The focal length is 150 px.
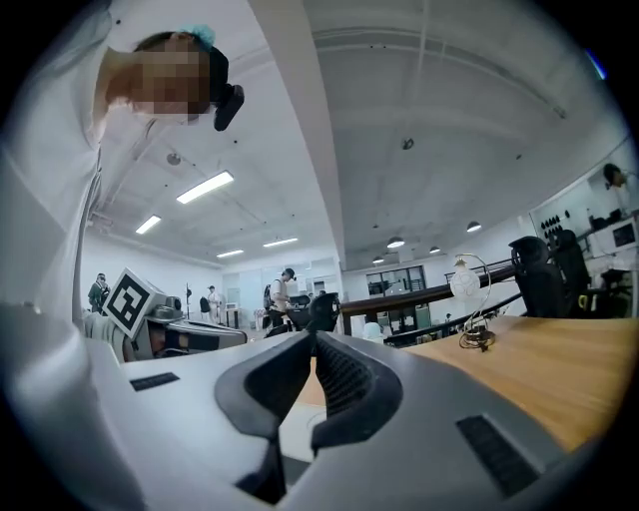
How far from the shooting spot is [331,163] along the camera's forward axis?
1.19 m

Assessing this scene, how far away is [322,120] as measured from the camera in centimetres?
79.1

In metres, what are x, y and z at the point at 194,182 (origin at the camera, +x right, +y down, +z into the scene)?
(-2.684, -1.659, 2.581)

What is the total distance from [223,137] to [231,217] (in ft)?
8.84

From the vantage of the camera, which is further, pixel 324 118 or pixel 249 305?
pixel 249 305

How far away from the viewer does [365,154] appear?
2.56 m

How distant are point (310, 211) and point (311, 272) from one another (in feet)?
7.31

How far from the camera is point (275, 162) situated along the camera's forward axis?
2.66 metres

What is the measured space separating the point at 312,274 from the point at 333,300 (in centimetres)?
446.9

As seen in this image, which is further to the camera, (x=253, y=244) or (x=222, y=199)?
(x=253, y=244)

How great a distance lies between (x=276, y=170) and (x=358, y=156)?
1722 millimetres

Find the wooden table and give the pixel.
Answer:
(559,374)

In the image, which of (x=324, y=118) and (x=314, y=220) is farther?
(x=314, y=220)

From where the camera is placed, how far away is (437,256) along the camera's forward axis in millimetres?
5202

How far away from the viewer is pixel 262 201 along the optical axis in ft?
12.44

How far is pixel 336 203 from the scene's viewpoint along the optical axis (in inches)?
72.69

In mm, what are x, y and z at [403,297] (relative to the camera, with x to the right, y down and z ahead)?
(488, 226, 754)

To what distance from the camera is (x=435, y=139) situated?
2035 millimetres
